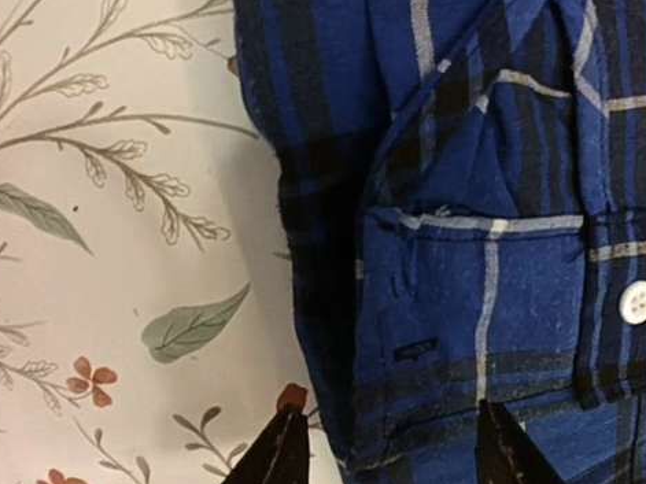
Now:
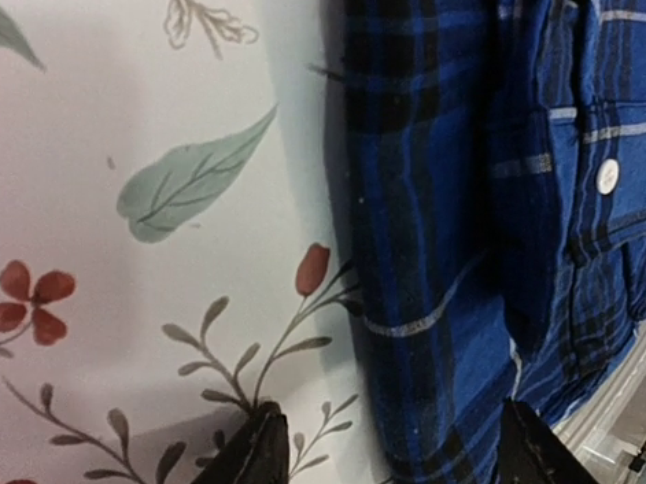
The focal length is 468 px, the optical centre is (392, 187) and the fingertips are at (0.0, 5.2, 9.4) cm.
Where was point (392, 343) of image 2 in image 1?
[343, 471]
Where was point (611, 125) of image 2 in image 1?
[638, 239]
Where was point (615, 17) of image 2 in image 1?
[639, 104]
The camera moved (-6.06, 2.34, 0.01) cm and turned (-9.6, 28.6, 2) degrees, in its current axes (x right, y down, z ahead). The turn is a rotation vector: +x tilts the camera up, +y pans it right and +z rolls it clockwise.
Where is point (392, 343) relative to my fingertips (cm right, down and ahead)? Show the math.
Match in image 1: (343, 471)
Lens distortion: large, but it mostly cancels out here
Without the rotation = (343, 471) rotated by (9.6, -28.6, -2) degrees = (98, 419)
Disparity in x = 98 - 392 = -294 px
Pixels from centre = 98 - 392 = -294 px
Depth = (focal length * move right - pixels from centre * move ahead) / disparity = (468 * (-6.06) - (-294) * 0.01) / (-294) = (-2836.08 - (-2.94)) / (-294) = -2833.14 / (-294) = 9.6 cm
Right of the camera ≈ 0.0 cm
Down from the camera ≈ 3.4 cm
From the fingertips = (right, down, depth) - fingertips = (0.0, 3.4, 9.6) - (0.0, 5.2, 9.4) = (0.0, -1.8, 0.2) cm
Would closing now pinch that exact spot? maybe
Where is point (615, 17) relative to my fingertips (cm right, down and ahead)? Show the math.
Match in image 1: (639, 104)
Lens distortion: large, but it mostly cancels out here
Without the rotation = (639, 104) rotated by (9.6, -28.6, -2) degrees = (386, 29)
Disparity in x = 386 - 615 = -229 px
Pixels from centre = 386 - 392 = -6 px
Depth = (focal length * move right - pixels from centre * move ahead) / disparity = (468 * (-6.06) - (-6) * 0.01) / (-229) = (-2836.08 - (-0.06)) / (-229) = -2836.02 / (-229) = 12.4 cm
Right of the camera ≈ 6.7 cm
Down from the camera ≈ -5.1 cm
From the fingertips = (right, down, depth) - fingertips = (6.7, -5.1, 12.4) - (0.0, 5.2, 9.4) = (6.7, -10.3, 3.0) cm
Would closing now pinch that exact spot? no
